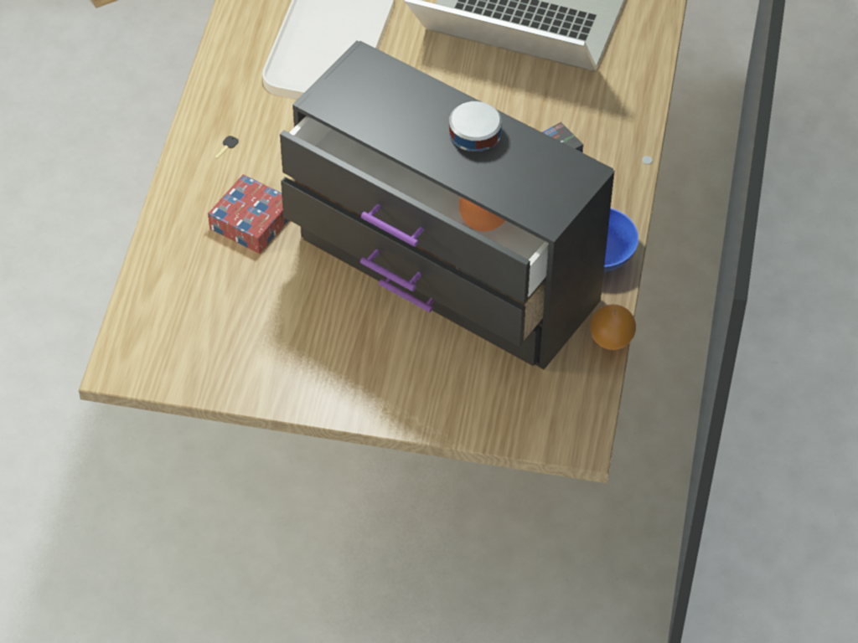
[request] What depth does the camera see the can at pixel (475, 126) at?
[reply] 3.57 m
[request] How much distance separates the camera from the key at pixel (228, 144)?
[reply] 4.04 m
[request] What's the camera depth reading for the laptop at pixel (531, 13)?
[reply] 4.24 m
